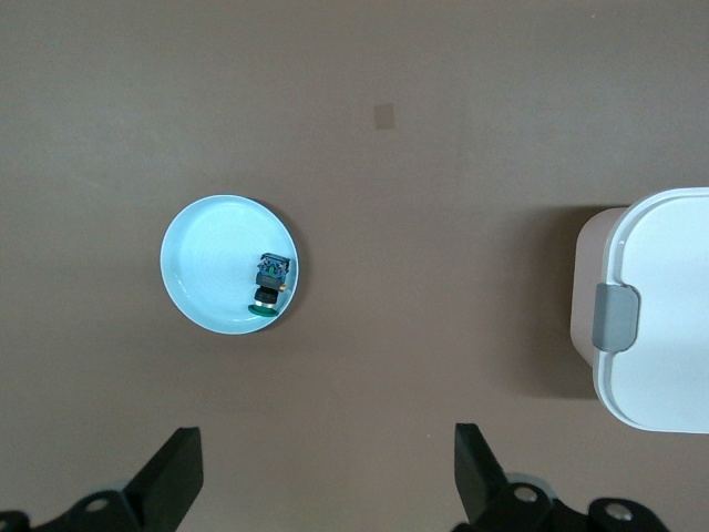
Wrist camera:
What's the distance between pixel (526, 375) and pixel (195, 183)?
[A] 50.9 centimetres [B] 109.7 centimetres [C] 23.7 centimetres [D] 236.1 centimetres
[A] 50.9 centimetres
How much distance separates the camera from pixel (205, 264)?
[A] 57.9 centimetres [B] 33.1 centimetres
[A] 57.9 centimetres
Is pixel (314, 431) out past 80 centimetres from the camera?
[A] Yes [B] No
[B] No
Estimate the camera's range to pixel (195, 183).
[A] 101.9 centimetres [B] 31.0 centimetres [C] 56.2 centimetres [D] 184.8 centimetres
[C] 56.2 centimetres
How far back from the lens is pixel (50, 202)?
[A] 94.2 centimetres [B] 58.2 centimetres [C] 152.4 centimetres
[B] 58.2 centimetres
